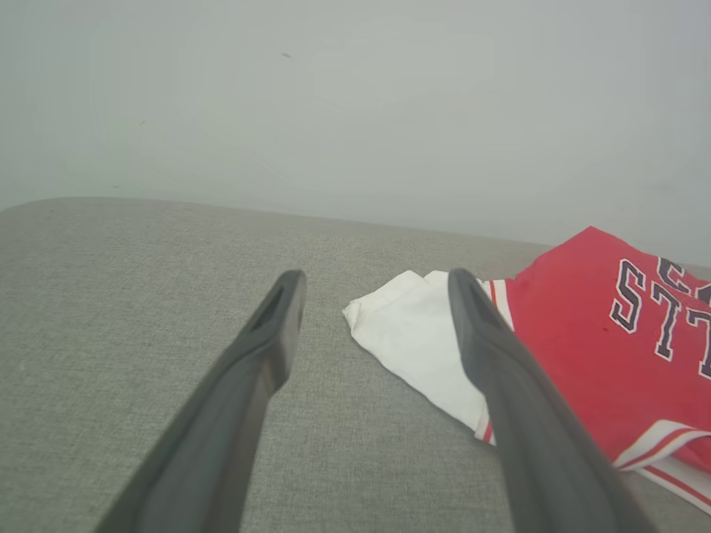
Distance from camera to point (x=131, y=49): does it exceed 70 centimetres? No
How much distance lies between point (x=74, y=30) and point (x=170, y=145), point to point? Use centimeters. About 18.2 centimetres
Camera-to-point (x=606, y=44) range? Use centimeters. About 47.0 centimetres
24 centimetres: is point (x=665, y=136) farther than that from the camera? Yes
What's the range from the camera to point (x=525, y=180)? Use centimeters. About 58.1 centimetres
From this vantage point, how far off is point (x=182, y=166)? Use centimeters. About 58.8 centimetres
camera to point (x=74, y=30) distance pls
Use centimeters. About 49.3 centimetres
